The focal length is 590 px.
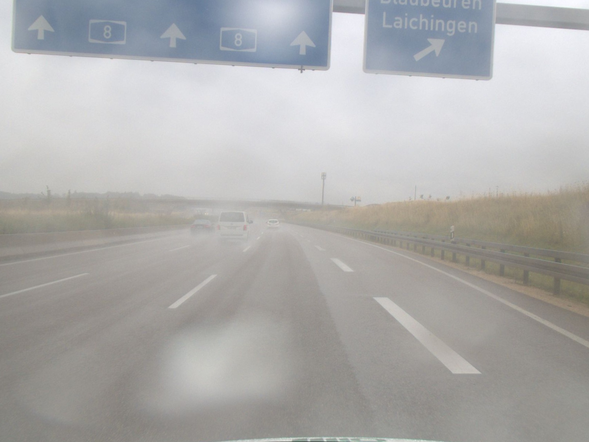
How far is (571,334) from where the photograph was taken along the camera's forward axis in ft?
26.2

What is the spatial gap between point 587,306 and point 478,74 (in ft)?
28.1

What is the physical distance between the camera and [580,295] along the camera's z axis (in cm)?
1282

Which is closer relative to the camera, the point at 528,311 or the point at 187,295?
the point at 528,311

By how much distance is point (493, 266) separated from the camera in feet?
63.7

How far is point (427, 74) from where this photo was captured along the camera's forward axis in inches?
684

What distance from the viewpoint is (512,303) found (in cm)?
1080

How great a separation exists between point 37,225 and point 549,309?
22.4m

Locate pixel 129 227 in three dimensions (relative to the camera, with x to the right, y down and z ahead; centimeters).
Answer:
(-1123, 39, 4079)

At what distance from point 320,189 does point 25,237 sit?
1295 centimetres

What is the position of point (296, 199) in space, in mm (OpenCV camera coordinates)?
(74, -632, 17942)

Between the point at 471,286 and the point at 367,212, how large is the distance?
4786 mm

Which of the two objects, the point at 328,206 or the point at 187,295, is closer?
the point at 187,295

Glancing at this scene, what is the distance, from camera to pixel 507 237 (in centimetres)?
2955

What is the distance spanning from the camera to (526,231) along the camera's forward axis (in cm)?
2753

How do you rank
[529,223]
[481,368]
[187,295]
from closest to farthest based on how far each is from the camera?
[481,368] → [187,295] → [529,223]

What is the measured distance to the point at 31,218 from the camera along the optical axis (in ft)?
86.4

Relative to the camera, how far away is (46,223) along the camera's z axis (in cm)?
2737

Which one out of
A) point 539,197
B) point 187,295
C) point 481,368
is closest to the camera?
point 481,368

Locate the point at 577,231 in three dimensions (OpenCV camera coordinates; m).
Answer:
(11.22, 0.38, 23.34)

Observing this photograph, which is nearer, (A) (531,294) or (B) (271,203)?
(A) (531,294)

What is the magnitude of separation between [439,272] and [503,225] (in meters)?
15.8

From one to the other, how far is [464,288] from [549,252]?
12.1m
